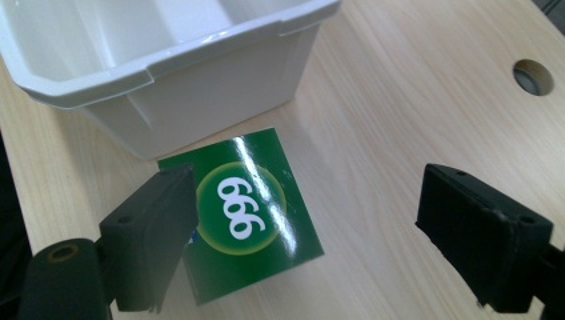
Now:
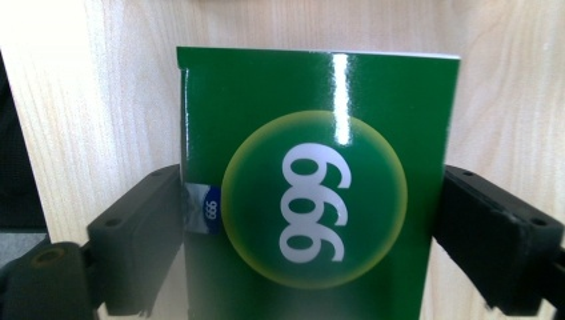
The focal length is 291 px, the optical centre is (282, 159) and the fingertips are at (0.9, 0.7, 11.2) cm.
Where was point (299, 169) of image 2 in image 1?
[226, 191]
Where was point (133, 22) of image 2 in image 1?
[118, 183]
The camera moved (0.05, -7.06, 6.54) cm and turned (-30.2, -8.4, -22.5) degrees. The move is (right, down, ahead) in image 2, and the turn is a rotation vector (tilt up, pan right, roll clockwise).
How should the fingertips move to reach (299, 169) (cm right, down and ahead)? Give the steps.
Match in image 1: (226, 191)
Lens distortion: small
With the camera's turn undone = (226, 191) rotated by (30.2, 8.4, 22.5) degrees = (289, 16)
Parallax in y = 16 - 169 = -153 px
Pixels from centre = 16 - 159 = -143 px
Depth = (focal length · move down - pixels from centre · move ahead) / parallax = (291 · (-7.06) - (-143) · 6.54) / (-153) = (-2054.46 - (-935.22)) / (-153) = -1119.24 / (-153) = 7.3 cm
Right of the camera = (x - centre x) · depth / focal length = (299 - 282) · 7.3 / 291 = 0.4 cm
Down from the camera = (y - centre y) · depth / focal length = (169 - 159) · 7.3 / 291 = 0.3 cm
From the fingertips = (right, down, depth) - fingertips = (0.4, 0.3, 7.3) - (0.9, 0.7, 11.2) = (-0.5, -0.4, -3.9) cm
Is that point where the fingertips would close? maybe
